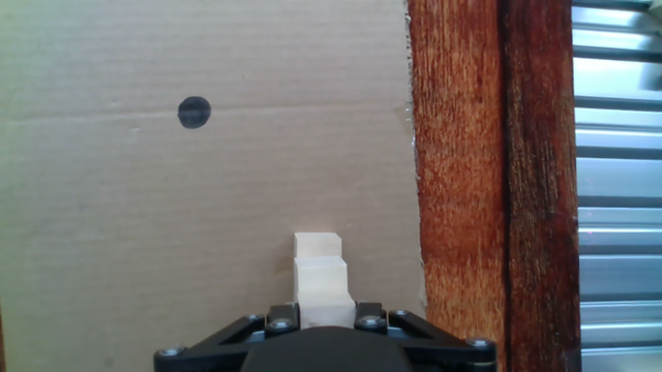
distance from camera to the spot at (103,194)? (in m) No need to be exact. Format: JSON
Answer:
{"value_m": 0.31}
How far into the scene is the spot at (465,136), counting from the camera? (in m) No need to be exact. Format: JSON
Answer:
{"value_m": 0.36}
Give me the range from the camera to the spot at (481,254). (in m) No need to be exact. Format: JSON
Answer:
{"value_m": 0.36}
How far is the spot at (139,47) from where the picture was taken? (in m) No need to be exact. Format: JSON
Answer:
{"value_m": 0.31}
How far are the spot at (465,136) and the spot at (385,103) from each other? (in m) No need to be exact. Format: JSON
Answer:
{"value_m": 0.07}
